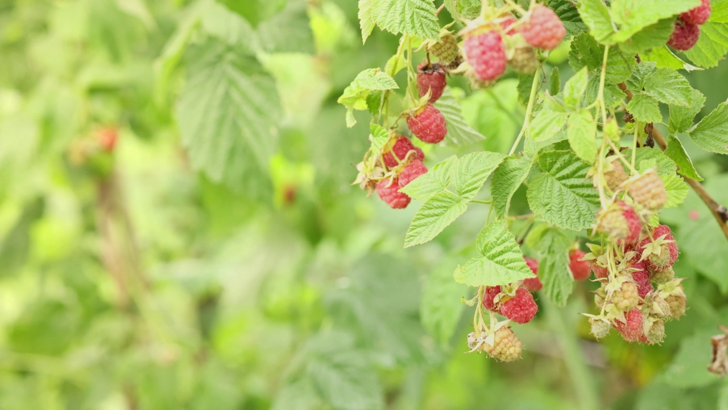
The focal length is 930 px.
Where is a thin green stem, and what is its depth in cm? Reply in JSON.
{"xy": [527, 111], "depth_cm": 37.2}
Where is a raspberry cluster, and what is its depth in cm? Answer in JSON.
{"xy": [511, 44], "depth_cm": 33.8}
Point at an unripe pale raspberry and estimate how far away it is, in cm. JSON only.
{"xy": [485, 54], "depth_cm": 33.5}
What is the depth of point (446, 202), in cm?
37.6
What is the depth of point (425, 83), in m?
0.404
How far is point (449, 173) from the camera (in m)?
0.383
